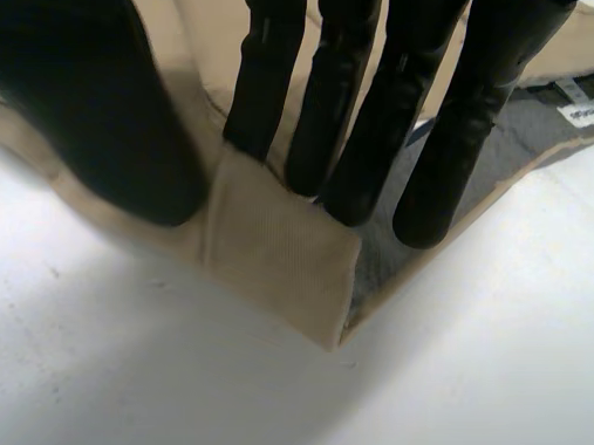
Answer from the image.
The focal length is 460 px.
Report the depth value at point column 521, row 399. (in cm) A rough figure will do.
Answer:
Approx. 16 cm
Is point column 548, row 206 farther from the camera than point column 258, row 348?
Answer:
Yes
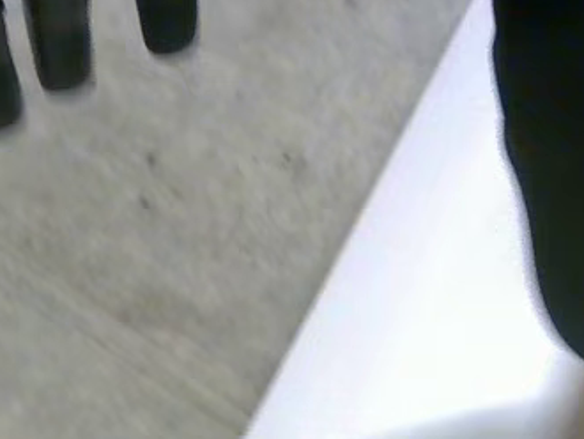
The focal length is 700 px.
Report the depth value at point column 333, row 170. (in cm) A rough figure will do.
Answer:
Approx. 61 cm
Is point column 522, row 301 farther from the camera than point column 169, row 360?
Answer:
No
